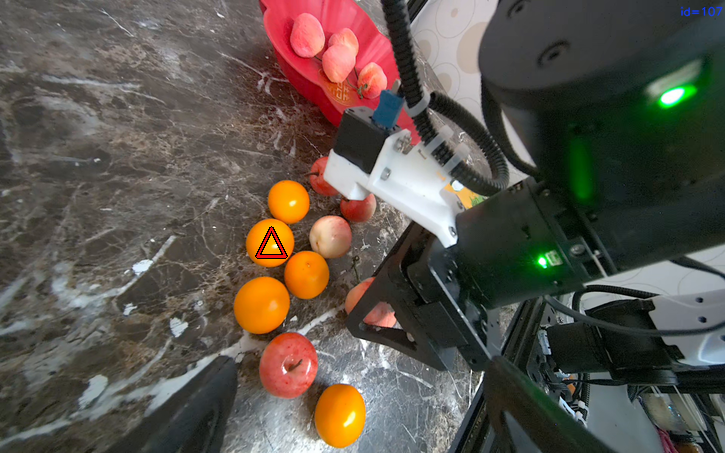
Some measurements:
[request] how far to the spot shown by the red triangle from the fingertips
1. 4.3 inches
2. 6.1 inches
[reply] 1. 4.3 inches
